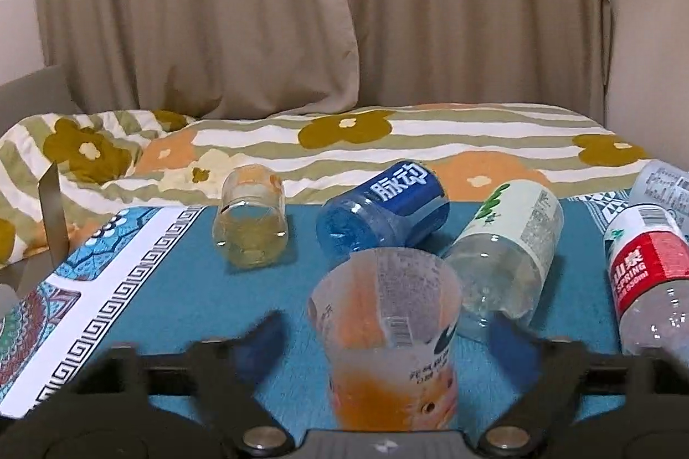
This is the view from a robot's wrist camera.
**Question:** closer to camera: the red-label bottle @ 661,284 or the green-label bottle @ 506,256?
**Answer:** red-label bottle

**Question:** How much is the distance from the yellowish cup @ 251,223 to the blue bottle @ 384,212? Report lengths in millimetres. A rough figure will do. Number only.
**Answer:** 107

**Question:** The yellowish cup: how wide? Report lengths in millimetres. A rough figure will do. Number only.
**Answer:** 55

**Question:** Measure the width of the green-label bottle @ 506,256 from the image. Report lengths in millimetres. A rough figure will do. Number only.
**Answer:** 59

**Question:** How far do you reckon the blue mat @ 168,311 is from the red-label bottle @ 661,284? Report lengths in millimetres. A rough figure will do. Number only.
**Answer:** 325

